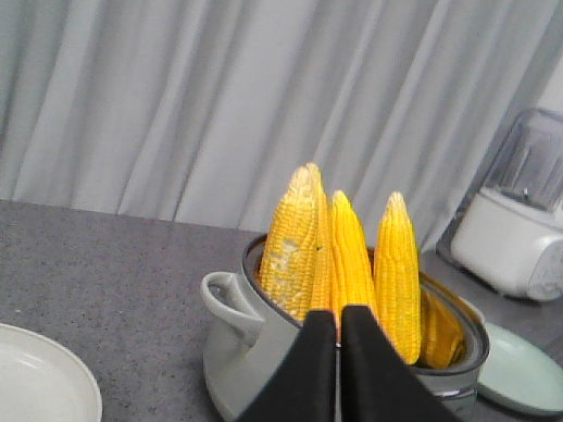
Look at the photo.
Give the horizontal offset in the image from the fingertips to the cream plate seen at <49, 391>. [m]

Left 0.217 m.

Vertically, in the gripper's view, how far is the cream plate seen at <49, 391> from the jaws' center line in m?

Down 0.212 m.

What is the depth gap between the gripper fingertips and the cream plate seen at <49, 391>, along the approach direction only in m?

~0.240 m.

